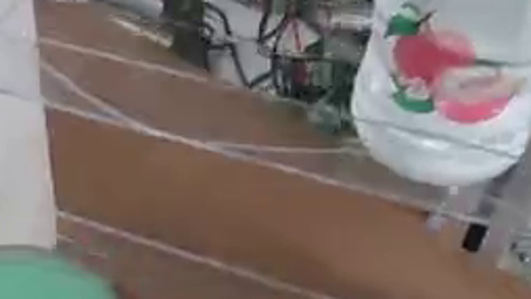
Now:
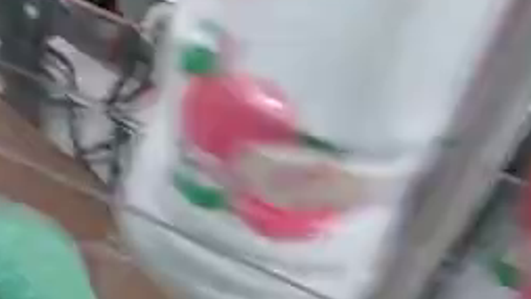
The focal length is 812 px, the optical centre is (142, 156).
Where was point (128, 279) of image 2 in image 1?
[370, 165]
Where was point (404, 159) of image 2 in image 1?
out of view
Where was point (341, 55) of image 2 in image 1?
[496, 11]
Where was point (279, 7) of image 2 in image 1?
out of view
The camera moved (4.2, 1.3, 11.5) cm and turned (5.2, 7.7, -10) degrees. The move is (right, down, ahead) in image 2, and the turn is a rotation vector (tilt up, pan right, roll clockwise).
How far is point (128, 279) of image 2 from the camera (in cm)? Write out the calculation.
In image 1: (370, 165)
Lens distortion: small
With the camera's turn undone = (370, 165) rotated by (-5.2, -7.7, 10) degrees = (246, 267)
Parallax in x = 246 - 128 = 118 px
Pixels from centre = 246 - 142 = 104 px
Depth = (focal length · move right - pixels from centre · move ahead) / parallax = (812 · 4.2 - 104 · 11.5) / 118 = (3410.4 - 1196) / 118 = 2214.4 / 118 = 18.8 cm
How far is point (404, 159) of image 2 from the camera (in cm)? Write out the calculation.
In image 1: out of view, so can't triangulate
Depth ≈ 15.8 cm
